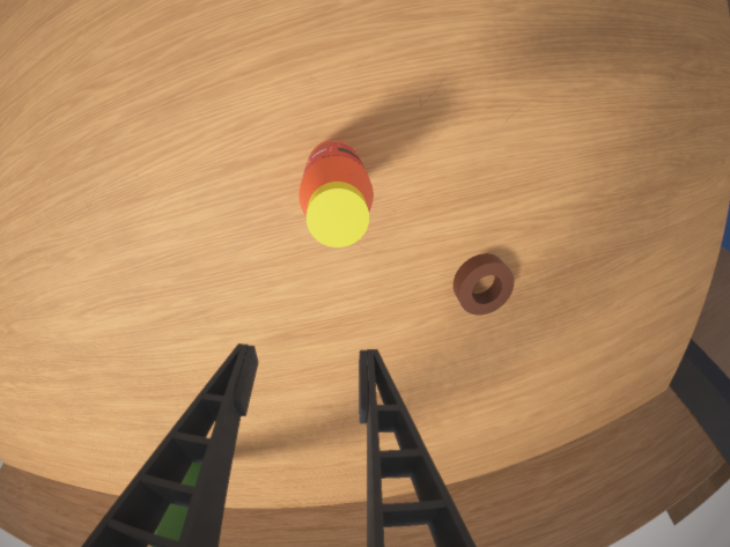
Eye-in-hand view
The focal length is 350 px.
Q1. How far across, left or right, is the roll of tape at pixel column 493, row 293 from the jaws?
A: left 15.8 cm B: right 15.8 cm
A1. B

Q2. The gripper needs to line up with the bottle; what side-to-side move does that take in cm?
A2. right 0.5 cm

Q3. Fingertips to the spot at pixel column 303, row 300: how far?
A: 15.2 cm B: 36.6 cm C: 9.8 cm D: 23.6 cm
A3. D

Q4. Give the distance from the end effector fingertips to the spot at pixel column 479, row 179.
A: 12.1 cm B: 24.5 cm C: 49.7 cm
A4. B

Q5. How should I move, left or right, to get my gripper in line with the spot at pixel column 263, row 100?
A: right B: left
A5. B

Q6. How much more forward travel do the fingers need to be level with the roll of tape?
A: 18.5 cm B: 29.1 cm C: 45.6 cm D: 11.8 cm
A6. A

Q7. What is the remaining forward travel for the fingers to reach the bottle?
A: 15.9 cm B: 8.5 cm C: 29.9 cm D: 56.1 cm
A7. B

